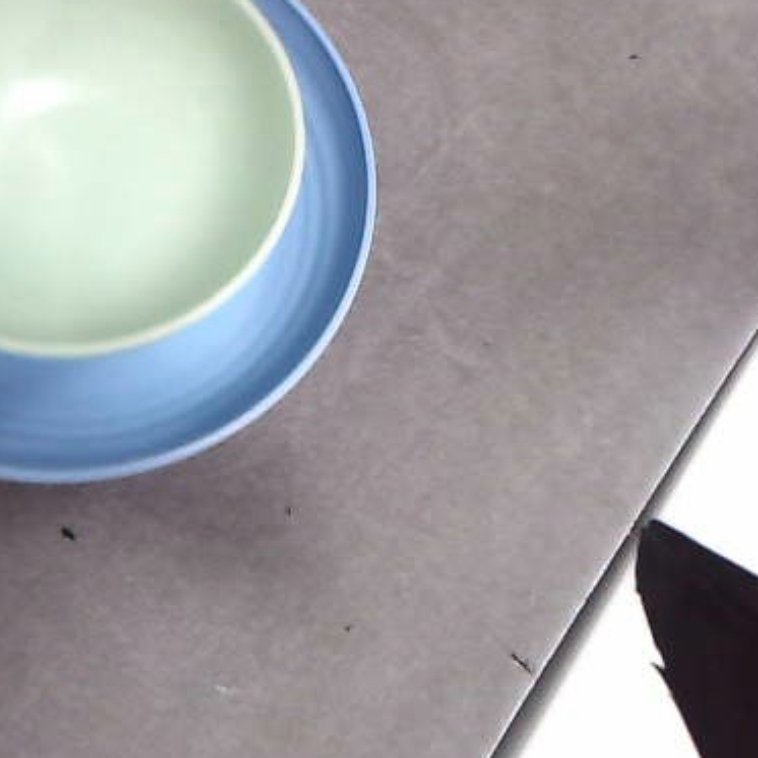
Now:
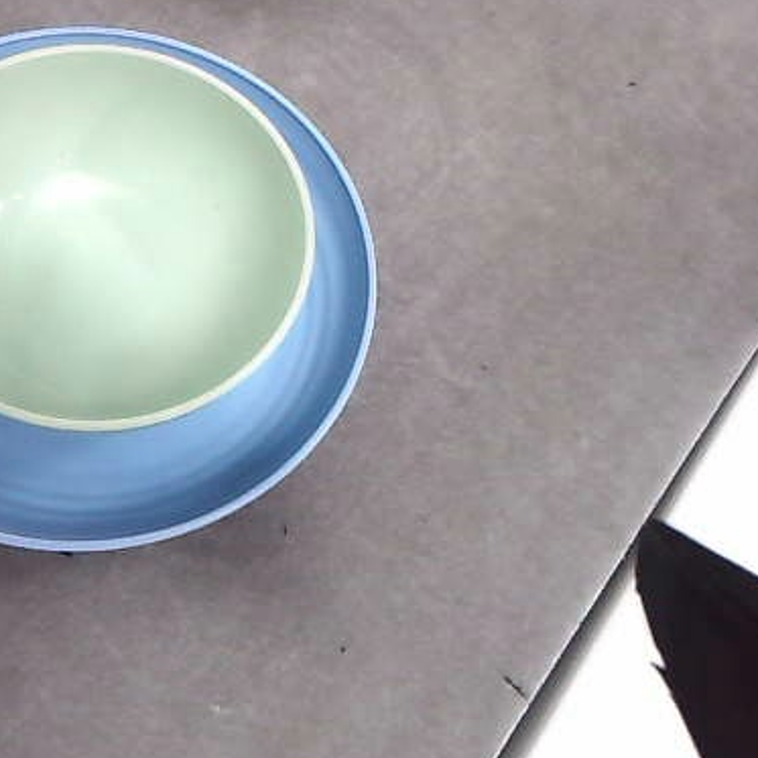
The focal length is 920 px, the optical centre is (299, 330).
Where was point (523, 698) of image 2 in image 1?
[529, 673]
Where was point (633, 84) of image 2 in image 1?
[634, 57]
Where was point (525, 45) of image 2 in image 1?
[525, 19]
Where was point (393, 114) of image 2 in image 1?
[392, 91]
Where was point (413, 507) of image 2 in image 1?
[417, 485]
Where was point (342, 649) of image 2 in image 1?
[347, 629]
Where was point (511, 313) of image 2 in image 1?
[513, 290]
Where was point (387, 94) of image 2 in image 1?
[385, 70]
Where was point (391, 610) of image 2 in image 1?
[396, 589]
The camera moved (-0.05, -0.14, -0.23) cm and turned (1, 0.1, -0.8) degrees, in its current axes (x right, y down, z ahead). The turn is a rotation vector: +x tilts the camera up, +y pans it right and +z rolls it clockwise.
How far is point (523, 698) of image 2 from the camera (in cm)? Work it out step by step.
Match in image 1: (529, 673)
Lens distortion: small
With the camera's turn undone = (529, 673) rotated by (-1, -0.1, 0.8) degrees = (524, 694)
Disparity in y = 694 − 698 = -4 px, too small to triangulate
Estimated depth ≈ 31.2 cm
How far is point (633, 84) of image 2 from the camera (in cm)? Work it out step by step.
Match in image 1: (634, 57)
Lens distortion: small
With the camera's turn undone = (634, 57) rotated by (-1, -0.1, 0.8) degrees = (634, 79)
Disparity in y = 79 − 84 = -5 px, too small to triangulate
Estimated depth ≈ 42.1 cm
